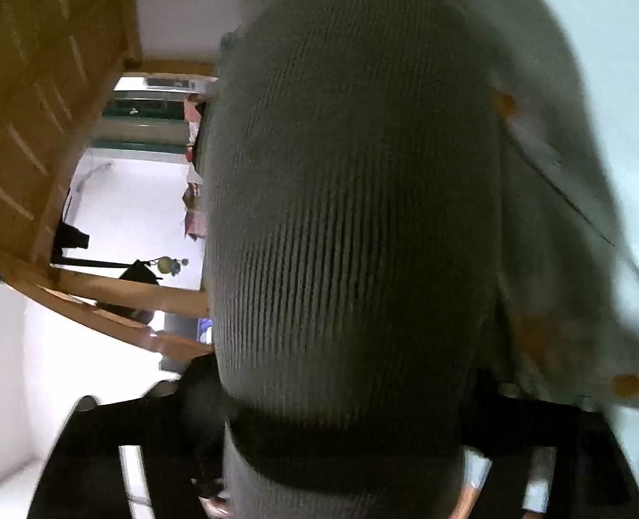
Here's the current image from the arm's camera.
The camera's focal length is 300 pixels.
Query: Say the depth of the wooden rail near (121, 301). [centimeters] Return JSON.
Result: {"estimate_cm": 89.2}
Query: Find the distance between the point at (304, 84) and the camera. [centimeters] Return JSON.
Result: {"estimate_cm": 6.9}
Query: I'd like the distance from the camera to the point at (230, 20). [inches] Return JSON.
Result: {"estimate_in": 39.3}
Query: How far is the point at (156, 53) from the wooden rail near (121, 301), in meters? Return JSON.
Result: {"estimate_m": 1.269}
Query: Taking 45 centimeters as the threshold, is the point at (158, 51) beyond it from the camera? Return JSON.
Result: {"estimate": true}
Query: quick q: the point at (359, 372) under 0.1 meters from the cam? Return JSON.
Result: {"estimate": true}
